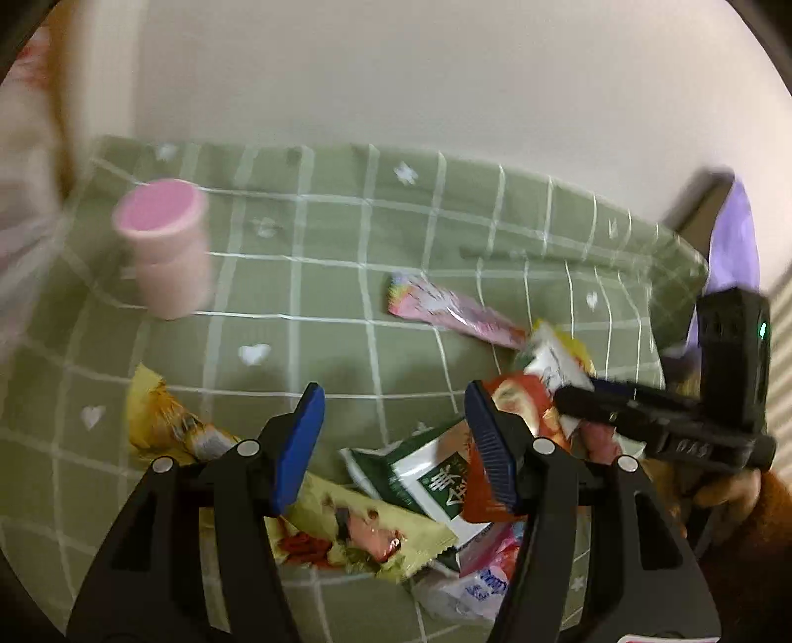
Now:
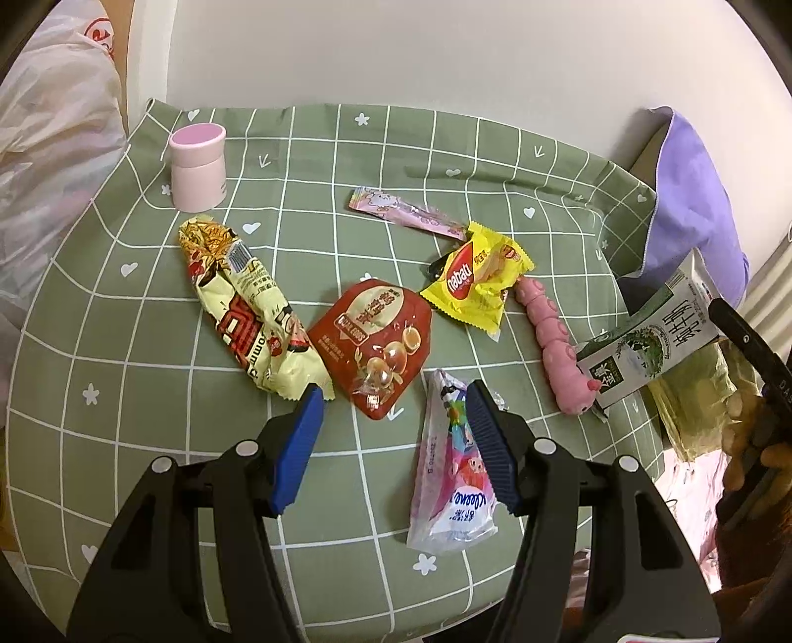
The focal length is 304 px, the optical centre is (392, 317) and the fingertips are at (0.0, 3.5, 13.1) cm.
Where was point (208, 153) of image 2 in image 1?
[180, 238]
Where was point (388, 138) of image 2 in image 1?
[440, 205]
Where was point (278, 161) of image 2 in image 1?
[286, 230]
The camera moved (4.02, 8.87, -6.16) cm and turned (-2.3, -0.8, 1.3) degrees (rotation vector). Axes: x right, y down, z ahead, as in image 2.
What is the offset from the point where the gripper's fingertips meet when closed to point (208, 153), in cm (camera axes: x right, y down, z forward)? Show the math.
Same point in image 1: (180, 238)
Lens distortion: too large to triangulate
Depth by eye ≈ 17.8 cm
Right of the camera ≈ -14.2 cm
Down from the camera ≈ -12.7 cm
From the fingertips = (right, down, depth) − fingertips = (-14.2, -12.7, 17.8) − (0.0, 3.5, 13.1) = (-14.2, -16.2, 4.7) cm
Between the fingers? no
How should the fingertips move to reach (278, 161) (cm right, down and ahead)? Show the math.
Same point in image 1: (286, 230)
Lens distortion: too large to triangulate
Depth by eye ≈ 26.2 cm
Right of the camera ≈ -11.4 cm
Down from the camera ≈ -15.6 cm
From the fingertips = (right, down, depth) − fingertips = (-11.4, -15.6, 26.2) − (0.0, 3.5, 13.1) = (-11.4, -19.1, 13.1) cm
Between the fingers? no
